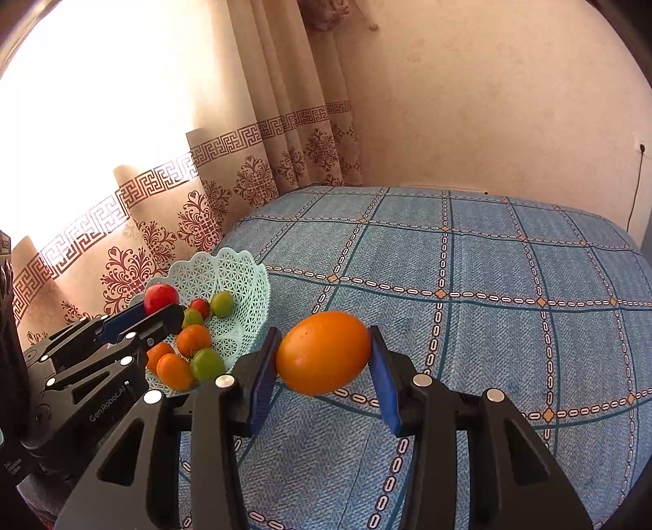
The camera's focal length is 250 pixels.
[request] In three-dimensional space, how far apart are point x=130, y=235 and point x=274, y=411?
1) 9.1 cm 2) 57.8 cm 3) 31.2 cm 4) 16.9 cm
[reply] 3
[request] Please tell me the depth of point x=464, y=343 as seen from the camera.
1) 11.8 cm 2) 33.0 cm 3) 19.7 cm 4) 55.3 cm
[reply] 3
[request] How much distance lies between point x=459, y=118 and point x=342, y=320, point to point?
1) 58.4 cm 2) 103.9 cm
[reply] 2
[request] Estimate the distance between the camera and point x=526, y=173.
1) 73.6 cm 2) 118.9 cm 3) 45.6 cm
[reply] 1
[request] Point x=274, y=411 or point x=342, y=320, farther from camera?
1) point x=274, y=411 2) point x=342, y=320
[reply] 1
[request] How far off is point x=464, y=343 from point x=526, y=173?
1) 33.8 cm 2) 101.1 cm 3) 58.5 cm
[reply] 2
